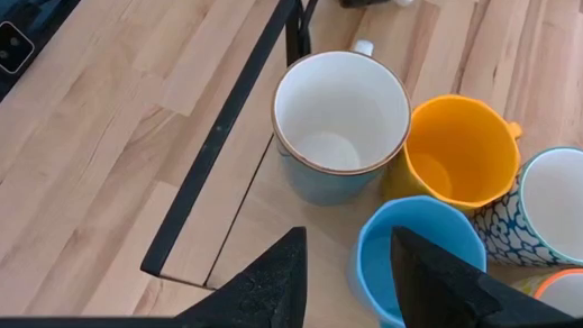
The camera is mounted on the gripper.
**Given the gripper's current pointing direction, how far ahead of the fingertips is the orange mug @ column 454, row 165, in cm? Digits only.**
22.8

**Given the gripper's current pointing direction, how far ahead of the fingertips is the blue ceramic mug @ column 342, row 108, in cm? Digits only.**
19.6

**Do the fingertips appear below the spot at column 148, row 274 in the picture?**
No.

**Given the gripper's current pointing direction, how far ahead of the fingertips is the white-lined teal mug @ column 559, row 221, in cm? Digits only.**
12.8

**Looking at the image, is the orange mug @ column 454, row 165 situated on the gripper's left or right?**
right

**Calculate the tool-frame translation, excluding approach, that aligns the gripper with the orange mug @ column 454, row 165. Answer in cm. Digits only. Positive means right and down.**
11.7, 5.4

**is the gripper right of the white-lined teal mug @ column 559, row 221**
No.

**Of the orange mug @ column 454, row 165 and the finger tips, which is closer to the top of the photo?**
The orange mug @ column 454, row 165.

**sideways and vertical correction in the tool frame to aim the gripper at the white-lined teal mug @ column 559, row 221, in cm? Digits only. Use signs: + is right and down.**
15.6, 6.1

